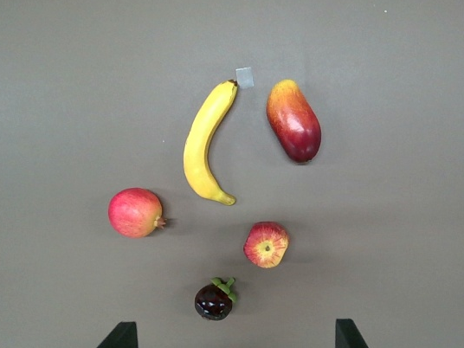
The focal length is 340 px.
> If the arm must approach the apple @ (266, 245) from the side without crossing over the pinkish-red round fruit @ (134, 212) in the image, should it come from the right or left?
Right
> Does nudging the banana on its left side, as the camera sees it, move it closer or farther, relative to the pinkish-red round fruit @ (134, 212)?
Farther
